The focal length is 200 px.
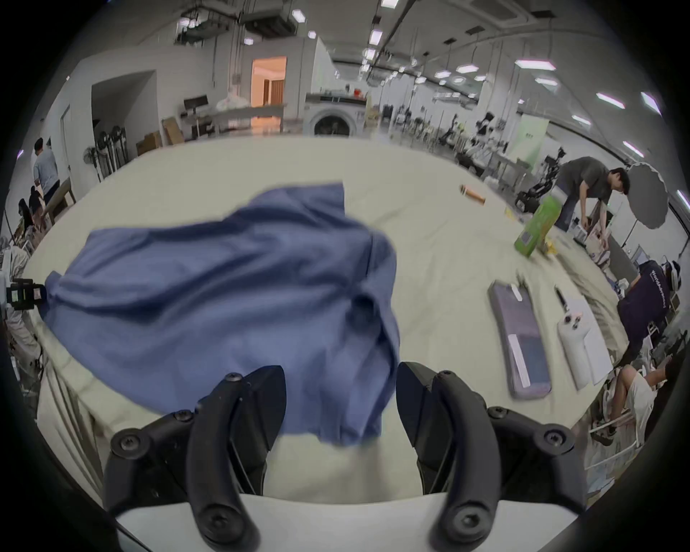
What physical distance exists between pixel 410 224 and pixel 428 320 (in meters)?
0.190

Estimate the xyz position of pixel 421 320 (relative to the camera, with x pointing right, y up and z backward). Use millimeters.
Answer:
(81, -47, -207)

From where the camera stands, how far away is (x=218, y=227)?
238 mm

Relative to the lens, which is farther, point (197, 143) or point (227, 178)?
point (197, 143)

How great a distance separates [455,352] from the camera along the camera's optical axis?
0.602 feet

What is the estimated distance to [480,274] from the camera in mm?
274

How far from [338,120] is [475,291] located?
6.795 ft

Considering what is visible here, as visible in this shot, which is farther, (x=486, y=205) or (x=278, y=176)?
(x=486, y=205)

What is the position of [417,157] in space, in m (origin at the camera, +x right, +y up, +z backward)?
(0.329, 0.544, -0.793)

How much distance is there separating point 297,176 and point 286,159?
0.523 ft

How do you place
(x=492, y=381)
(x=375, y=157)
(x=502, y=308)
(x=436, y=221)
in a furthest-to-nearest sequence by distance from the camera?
(x=375, y=157)
(x=436, y=221)
(x=502, y=308)
(x=492, y=381)

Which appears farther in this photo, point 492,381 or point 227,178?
point 227,178

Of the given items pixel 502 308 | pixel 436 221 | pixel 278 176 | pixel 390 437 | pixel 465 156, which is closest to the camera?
pixel 390 437

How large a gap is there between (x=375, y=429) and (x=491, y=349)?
161mm

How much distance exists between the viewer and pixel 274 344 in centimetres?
13.6

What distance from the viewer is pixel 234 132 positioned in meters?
4.239

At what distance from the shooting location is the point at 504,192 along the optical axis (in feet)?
10.988

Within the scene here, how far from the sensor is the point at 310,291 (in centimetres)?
19.9

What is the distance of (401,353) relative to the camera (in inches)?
7.07

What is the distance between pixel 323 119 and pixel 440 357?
85.20 inches

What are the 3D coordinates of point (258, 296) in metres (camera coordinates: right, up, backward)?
(-0.086, -0.020, -0.190)

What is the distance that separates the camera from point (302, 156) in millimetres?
543

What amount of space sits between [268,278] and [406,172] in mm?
551
